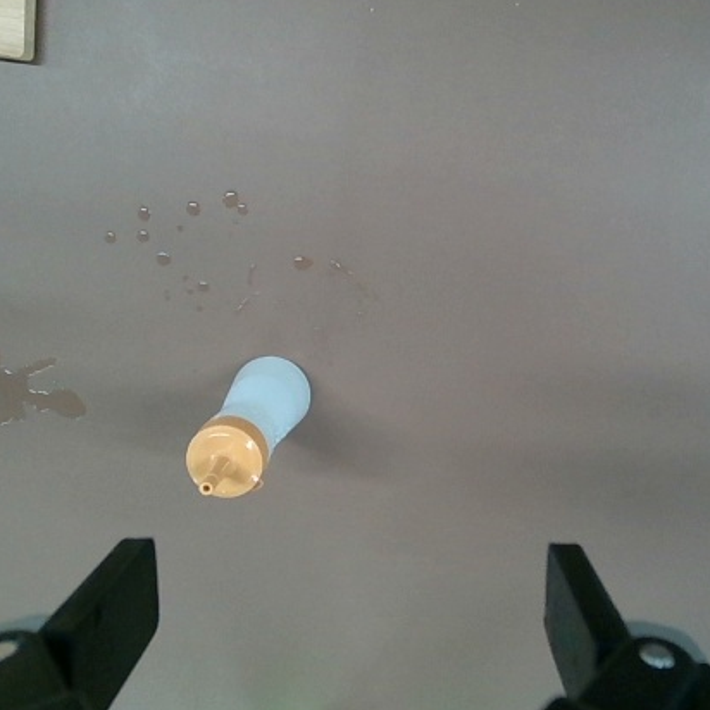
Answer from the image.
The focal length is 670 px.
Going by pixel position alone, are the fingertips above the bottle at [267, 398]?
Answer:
no
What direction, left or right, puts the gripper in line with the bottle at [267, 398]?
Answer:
left
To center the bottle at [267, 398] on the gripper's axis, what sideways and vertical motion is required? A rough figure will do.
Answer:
left 9 cm and down 5 cm
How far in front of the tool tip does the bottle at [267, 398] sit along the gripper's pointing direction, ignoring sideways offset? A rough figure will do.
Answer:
35 cm
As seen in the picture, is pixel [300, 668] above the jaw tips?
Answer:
no
